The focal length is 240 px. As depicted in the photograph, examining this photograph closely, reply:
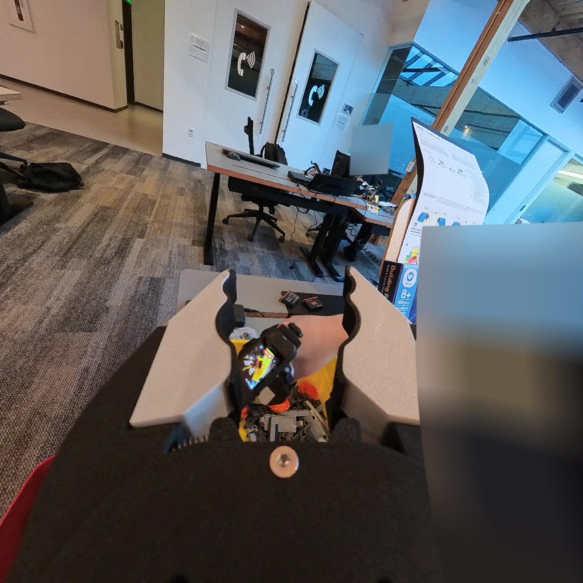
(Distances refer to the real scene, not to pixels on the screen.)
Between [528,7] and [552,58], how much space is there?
43.25 inches

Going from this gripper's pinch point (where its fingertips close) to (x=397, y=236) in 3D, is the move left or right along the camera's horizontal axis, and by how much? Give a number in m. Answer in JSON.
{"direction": "right", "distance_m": 0.270}

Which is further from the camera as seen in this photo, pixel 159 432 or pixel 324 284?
pixel 324 284

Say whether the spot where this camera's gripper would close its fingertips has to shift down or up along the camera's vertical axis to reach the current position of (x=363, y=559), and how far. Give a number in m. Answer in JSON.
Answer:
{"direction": "down", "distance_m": 0.057}

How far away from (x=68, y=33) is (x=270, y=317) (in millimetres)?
7294

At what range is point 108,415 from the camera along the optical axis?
2.47 inches

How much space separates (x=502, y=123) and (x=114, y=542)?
22.111ft

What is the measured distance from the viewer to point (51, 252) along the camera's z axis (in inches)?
60.47

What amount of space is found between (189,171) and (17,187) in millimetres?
2120

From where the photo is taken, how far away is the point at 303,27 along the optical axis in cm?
336.3

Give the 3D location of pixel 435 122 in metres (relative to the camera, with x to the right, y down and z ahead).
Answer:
(1.703, -1.997, 2.886)

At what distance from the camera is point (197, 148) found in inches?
154.08

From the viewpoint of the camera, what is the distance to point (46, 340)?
3.614 feet

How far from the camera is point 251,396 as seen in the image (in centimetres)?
26.3

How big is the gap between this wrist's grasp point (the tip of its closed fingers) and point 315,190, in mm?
1762

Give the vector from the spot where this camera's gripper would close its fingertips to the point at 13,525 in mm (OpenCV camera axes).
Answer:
(-619, 536, 392)

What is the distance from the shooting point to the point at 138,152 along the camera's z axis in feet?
12.020

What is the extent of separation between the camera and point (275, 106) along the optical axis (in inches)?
151.43

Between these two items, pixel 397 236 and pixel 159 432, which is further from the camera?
pixel 397 236

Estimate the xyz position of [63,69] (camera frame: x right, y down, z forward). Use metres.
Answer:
(-4.358, -4.259, 4.684)

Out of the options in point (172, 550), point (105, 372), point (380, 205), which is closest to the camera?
point (172, 550)

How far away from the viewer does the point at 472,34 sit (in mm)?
3417

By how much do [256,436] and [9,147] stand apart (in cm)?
390.2

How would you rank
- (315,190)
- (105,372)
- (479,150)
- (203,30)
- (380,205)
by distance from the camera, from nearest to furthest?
(105,372) < (315,190) < (380,205) < (203,30) < (479,150)

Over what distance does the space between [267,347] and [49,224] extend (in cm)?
229.7

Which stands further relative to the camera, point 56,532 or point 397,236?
point 397,236

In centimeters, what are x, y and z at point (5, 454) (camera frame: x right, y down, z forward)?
(-91.6, 52.0, 78.2)
